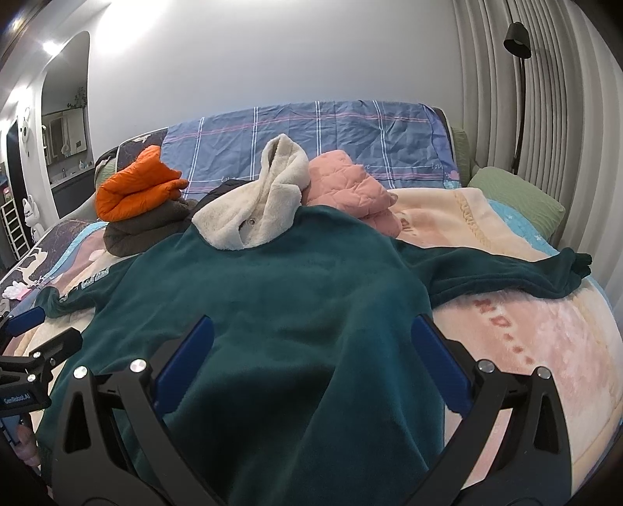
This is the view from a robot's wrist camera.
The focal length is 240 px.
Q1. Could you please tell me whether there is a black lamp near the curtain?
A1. Yes, a black lamp stands in front of the curtain on the right.

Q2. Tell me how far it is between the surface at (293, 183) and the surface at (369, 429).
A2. about 422 mm

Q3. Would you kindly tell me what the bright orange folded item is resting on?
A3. A dark grey folded item

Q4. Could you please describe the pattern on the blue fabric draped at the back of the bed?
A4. It has a plaid pattern of crossing lighter lines.

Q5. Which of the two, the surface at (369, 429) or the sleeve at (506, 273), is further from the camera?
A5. the sleeve at (506, 273)

